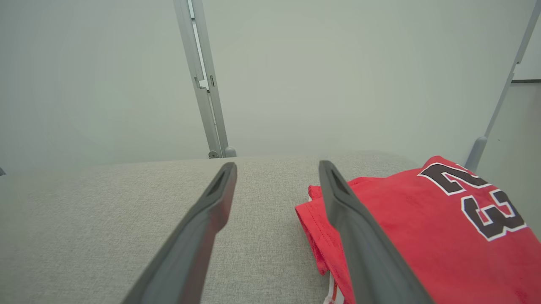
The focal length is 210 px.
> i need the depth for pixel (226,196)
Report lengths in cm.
8.9
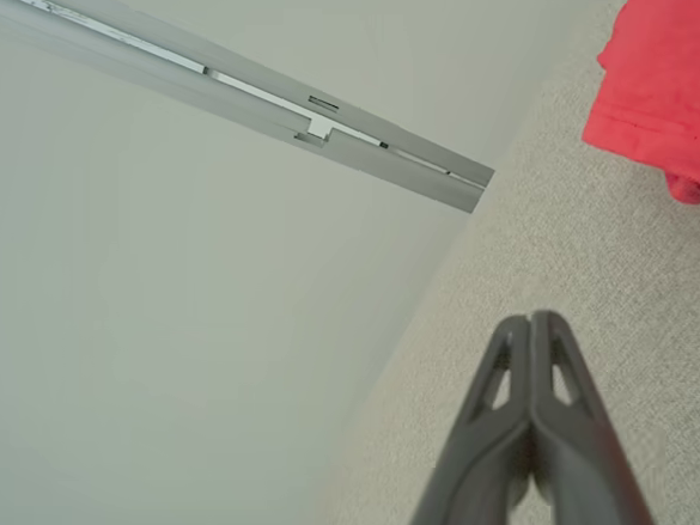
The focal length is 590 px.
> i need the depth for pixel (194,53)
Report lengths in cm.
74.9
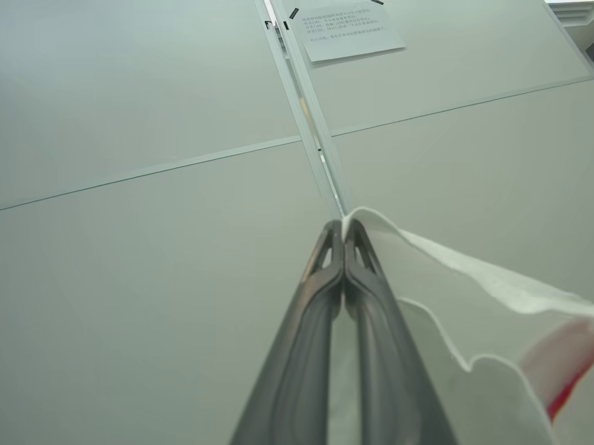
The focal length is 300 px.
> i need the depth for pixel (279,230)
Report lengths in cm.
63.7
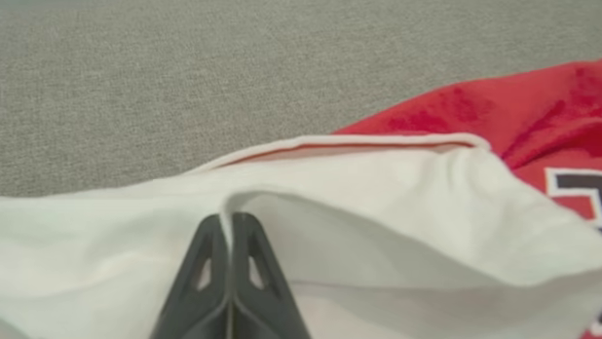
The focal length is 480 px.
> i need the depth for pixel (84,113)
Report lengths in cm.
20.3
